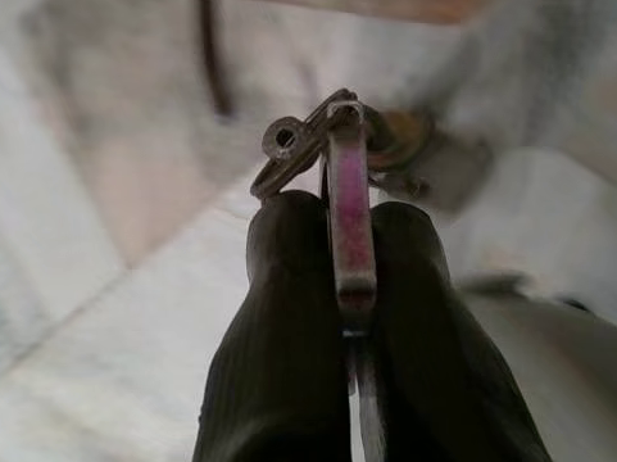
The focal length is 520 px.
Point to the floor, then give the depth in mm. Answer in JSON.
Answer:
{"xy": [1, 324], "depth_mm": 643}

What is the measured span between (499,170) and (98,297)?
518 mm

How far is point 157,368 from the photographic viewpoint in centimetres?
65.1

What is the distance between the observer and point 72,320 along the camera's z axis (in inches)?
25.31

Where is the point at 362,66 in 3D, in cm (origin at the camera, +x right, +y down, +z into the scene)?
(6.5, -20.0, 61.8)

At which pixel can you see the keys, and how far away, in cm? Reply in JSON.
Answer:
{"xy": [336, 150], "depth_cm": 7.9}

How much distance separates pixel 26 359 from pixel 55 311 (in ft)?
0.242

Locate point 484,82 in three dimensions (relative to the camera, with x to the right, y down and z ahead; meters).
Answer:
(0.213, -0.181, 0.624)

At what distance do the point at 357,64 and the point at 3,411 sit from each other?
61.9 centimetres

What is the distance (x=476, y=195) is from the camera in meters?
0.633

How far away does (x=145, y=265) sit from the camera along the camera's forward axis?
0.636m

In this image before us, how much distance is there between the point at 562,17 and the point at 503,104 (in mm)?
134

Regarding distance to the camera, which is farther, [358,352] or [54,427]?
[54,427]

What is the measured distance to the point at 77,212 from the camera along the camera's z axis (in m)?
0.630

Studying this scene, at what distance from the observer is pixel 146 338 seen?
64.6 cm

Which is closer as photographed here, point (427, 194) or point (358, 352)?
point (358, 352)

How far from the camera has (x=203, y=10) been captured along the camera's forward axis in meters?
0.602

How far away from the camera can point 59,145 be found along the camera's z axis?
2.054 ft
